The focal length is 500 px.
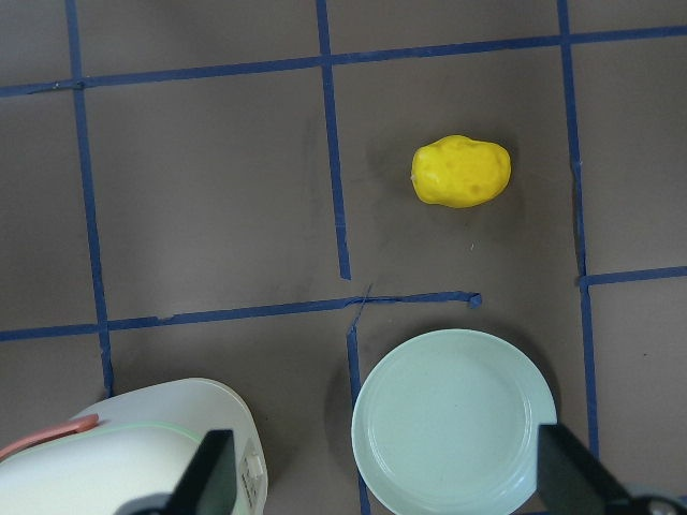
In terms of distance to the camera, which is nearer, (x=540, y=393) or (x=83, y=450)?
(x=83, y=450)

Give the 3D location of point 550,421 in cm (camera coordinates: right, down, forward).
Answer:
(19.7, 16.4, 48.7)

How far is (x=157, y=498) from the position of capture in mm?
318

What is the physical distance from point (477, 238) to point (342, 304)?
0.488ft

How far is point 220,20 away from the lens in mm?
480

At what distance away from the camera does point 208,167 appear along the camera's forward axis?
487 millimetres

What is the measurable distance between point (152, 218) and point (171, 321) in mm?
104

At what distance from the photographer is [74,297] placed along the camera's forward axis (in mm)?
491

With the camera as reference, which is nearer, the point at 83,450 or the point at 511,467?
the point at 83,450

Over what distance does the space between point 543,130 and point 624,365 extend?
0.251 meters

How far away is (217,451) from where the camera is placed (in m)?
0.130

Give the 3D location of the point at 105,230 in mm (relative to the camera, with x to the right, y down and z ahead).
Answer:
(-241, -24, 488)

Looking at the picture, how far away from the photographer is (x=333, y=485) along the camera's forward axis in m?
0.505

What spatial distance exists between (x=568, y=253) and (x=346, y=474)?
1.038 feet

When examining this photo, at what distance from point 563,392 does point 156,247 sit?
43.3cm

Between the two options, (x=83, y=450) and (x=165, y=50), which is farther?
(x=165, y=50)

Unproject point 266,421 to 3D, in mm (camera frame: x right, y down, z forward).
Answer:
(-84, 169, 501)

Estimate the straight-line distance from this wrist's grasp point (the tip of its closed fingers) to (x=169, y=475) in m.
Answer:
0.222

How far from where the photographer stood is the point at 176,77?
48.2cm

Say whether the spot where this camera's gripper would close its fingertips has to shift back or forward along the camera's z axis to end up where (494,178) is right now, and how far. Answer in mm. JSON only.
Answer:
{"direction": "forward", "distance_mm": 283}

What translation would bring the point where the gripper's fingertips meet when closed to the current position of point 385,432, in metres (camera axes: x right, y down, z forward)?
(0.025, 0.118, 0.333)

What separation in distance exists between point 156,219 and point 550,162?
15.48 inches

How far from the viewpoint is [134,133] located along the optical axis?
1.588 feet

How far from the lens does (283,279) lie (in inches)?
19.44

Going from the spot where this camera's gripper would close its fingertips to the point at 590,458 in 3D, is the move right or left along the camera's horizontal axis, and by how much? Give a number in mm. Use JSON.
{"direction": "right", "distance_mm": 49}
